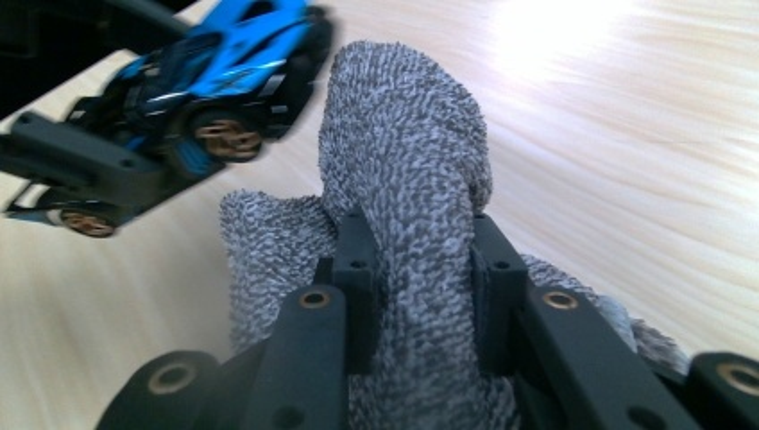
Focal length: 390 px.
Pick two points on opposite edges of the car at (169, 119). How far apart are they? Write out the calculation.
Real span ≈ 4.9 cm
Edge pixels: (136, 60), (203, 178)
Span in the image = √((203 - 136)² + (178 - 60)²) = 136 px
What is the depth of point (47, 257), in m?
0.26
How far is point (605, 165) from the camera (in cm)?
21.1
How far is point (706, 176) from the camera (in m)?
0.20
